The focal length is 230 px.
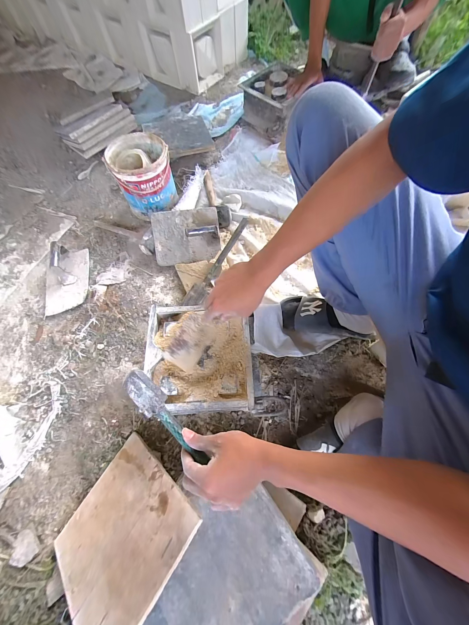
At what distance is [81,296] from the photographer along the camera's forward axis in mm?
709

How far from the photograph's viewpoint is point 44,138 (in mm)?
1019

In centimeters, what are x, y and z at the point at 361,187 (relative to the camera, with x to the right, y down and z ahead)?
(16.6, -16.4, 30.5)

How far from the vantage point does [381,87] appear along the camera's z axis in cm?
92.6

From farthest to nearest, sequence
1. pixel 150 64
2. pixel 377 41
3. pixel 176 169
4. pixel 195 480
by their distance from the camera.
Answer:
pixel 150 64 → pixel 176 169 → pixel 377 41 → pixel 195 480

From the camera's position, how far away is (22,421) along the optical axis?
1.910 ft

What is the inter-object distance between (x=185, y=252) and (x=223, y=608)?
78.1 cm

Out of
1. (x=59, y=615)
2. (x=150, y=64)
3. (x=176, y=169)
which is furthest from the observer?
(x=150, y=64)

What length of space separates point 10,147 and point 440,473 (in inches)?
64.42

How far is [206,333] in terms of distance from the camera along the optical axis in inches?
19.72

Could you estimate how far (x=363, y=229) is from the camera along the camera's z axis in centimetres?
37.7

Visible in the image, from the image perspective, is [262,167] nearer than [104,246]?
No

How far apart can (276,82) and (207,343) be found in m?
1.137

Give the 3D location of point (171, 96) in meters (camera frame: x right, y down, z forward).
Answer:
(-0.292, -1.003, 1.083)

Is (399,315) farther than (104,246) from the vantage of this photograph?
No

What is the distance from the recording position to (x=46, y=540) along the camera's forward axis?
489 millimetres

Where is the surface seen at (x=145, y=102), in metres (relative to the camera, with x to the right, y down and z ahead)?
(-0.407, -0.961, 1.069)

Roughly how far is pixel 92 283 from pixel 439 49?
182.2 cm

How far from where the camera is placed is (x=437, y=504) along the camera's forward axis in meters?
0.228

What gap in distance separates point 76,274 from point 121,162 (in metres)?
0.378

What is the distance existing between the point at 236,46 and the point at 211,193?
0.892m

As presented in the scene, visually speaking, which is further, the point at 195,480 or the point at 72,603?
the point at 72,603

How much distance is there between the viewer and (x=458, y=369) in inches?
10.82
